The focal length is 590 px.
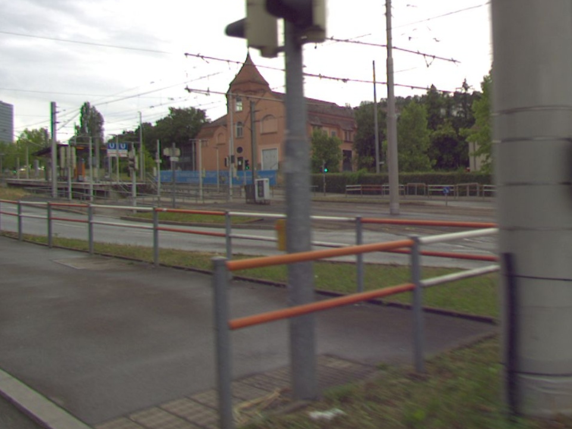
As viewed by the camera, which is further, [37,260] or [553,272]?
[37,260]

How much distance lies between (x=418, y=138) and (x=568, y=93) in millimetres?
52219

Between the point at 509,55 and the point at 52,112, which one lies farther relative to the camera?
the point at 52,112

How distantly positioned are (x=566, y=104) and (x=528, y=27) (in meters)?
0.46

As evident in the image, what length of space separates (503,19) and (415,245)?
11.0 m

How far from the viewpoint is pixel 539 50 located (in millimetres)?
3022

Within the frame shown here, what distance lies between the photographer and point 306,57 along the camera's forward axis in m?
3.71

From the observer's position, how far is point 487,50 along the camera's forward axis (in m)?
3.41

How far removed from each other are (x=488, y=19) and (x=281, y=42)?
1.28 metres

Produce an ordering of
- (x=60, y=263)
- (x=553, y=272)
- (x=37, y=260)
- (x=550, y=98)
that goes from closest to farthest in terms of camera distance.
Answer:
(x=550, y=98), (x=553, y=272), (x=60, y=263), (x=37, y=260)

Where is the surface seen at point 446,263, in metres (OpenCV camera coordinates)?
(2.93, 0.88, 10.60)

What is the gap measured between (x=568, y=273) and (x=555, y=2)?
7014 mm

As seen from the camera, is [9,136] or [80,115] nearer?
[80,115]

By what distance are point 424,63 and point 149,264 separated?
765 inches

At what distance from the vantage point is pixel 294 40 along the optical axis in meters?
3.62

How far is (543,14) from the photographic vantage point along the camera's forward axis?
118 inches

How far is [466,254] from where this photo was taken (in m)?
11.5

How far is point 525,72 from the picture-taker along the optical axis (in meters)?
3.06

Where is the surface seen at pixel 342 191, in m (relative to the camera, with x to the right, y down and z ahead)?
(5.51, -2.09, 56.29)

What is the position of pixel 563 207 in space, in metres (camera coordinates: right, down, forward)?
(1.49, -0.03, 3.02)

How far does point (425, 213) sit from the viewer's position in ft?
89.8

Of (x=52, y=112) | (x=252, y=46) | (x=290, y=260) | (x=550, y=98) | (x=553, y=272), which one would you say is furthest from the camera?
(x=52, y=112)

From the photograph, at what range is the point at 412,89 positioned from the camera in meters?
25.9
